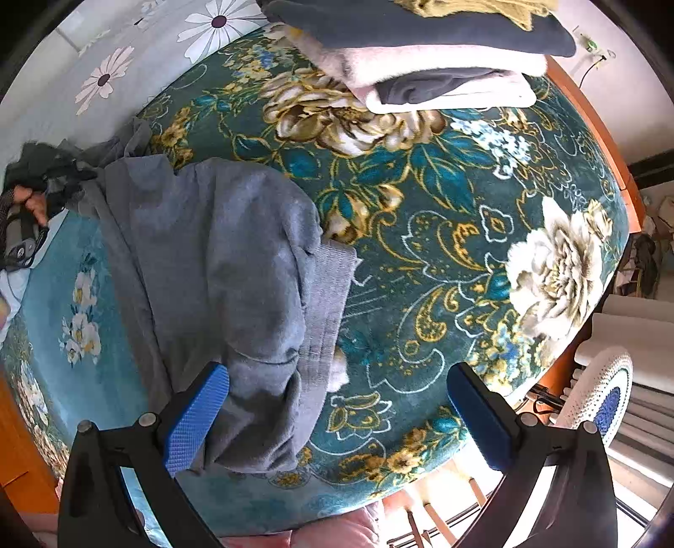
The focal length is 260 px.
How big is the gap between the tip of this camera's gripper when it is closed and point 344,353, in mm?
151

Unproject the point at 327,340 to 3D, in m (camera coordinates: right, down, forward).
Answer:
(-0.009, 0.055, 0.269)

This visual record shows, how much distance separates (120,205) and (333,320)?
1.087 feet

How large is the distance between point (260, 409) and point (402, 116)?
38.4 cm

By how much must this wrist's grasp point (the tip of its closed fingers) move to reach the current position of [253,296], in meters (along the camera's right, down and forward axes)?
(-0.080, -0.028, 0.111)

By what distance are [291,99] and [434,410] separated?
43.8cm

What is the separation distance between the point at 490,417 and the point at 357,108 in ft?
1.12

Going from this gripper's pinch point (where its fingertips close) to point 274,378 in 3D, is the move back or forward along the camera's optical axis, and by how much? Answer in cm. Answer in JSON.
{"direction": "forward", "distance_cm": 10.6}

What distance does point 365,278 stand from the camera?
0.27 metres

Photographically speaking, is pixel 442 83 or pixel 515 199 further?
pixel 515 199

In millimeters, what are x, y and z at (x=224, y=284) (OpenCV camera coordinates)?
(-109, -3, 239)

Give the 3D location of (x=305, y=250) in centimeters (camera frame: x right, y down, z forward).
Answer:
(-3.0, -3.6, 25.3)

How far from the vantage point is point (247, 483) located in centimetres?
27.7

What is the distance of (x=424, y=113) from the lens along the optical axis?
27.3 centimetres

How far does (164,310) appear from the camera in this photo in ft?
0.77

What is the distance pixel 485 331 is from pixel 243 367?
0.28 m

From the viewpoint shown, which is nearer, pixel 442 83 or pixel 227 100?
pixel 442 83

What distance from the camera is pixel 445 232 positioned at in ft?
0.89

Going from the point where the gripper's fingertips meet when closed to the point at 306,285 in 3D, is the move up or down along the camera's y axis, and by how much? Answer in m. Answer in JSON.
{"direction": "up", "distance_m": 0.038}

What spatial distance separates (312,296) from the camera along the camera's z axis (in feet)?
0.85

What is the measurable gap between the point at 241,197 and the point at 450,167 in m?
0.24

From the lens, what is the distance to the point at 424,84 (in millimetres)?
205

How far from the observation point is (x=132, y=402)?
11.05 inches

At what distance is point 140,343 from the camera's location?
249mm
